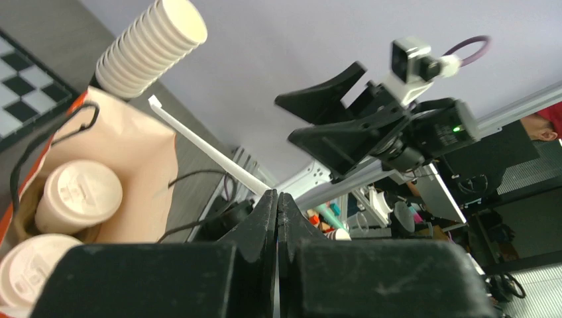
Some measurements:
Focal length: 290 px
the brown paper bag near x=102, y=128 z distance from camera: 35 cm
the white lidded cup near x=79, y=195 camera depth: 36 cm
